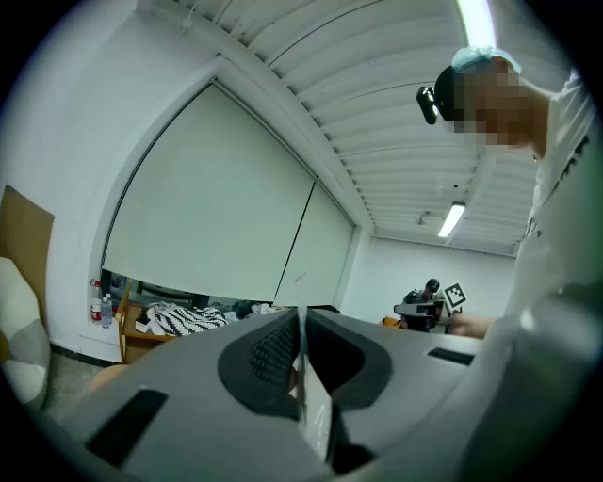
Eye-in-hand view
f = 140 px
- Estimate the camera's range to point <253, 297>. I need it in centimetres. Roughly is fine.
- Roughly 149 cm.
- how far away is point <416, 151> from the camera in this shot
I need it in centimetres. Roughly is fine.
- The camera is 126 cm from point <416, 151>.
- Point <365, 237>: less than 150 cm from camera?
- no
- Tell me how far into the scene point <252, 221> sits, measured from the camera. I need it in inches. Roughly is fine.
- Estimated at 54 in.
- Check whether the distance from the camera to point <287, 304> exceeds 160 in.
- no
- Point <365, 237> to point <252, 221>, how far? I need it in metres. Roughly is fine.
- 2.93 m or so.
